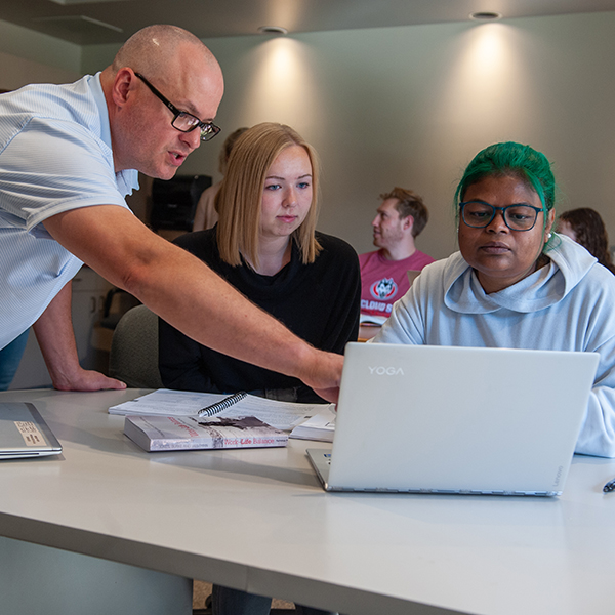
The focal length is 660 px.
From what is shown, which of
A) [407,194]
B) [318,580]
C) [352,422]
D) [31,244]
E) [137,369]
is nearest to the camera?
[318,580]

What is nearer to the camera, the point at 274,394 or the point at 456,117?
the point at 274,394

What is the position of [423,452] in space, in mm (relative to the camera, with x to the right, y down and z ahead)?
(165, 206, 935)

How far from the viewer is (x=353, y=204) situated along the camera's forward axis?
16.2 ft

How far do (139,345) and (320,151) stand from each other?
3.25m

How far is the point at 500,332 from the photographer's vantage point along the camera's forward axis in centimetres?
148

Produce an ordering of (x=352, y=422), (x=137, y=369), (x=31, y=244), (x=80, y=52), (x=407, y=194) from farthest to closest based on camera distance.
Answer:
(x=80, y=52), (x=407, y=194), (x=137, y=369), (x=31, y=244), (x=352, y=422)

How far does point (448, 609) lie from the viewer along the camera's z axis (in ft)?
2.13

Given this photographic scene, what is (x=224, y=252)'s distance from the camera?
1.94 m

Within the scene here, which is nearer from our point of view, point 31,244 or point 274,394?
point 31,244

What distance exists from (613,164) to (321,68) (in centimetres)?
219

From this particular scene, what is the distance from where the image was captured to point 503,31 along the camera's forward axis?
176 inches

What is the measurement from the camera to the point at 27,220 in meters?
1.12

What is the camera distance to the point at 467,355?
0.89 meters

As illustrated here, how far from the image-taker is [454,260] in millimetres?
1595

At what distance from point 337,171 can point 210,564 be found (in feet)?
14.5

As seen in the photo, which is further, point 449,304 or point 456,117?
point 456,117

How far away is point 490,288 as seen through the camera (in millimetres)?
1510

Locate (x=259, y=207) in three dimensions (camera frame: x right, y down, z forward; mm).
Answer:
(-140, -293, 1932)

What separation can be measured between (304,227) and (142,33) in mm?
748

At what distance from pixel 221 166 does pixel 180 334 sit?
2.76 m

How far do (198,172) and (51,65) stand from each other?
1.61 meters

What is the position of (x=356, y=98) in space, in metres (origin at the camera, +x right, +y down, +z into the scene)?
(0.36, -1.54, 4.86)
